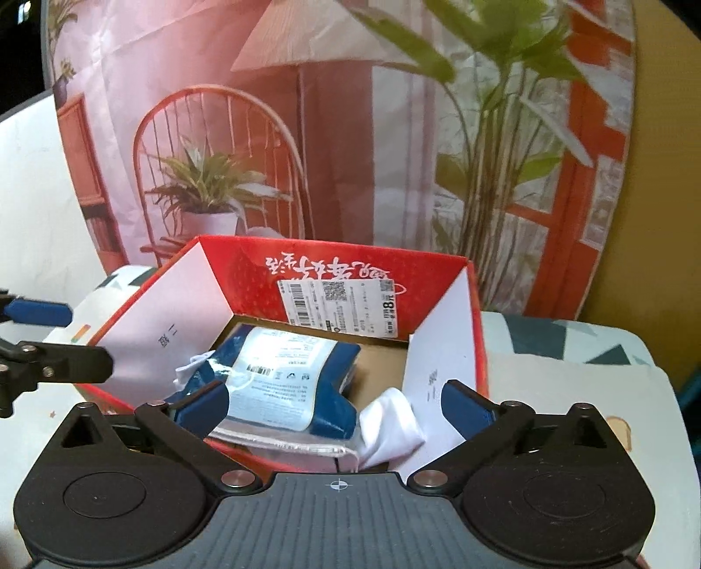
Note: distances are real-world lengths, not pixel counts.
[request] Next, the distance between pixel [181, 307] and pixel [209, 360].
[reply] approx. 0.068 m
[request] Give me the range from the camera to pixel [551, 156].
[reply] approx. 0.355 m
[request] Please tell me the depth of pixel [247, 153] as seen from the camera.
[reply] approx. 0.500 m
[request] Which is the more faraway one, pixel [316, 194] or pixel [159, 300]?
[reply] pixel [316, 194]
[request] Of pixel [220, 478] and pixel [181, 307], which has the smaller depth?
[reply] pixel [220, 478]
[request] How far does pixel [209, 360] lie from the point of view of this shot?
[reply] approx. 0.327 m
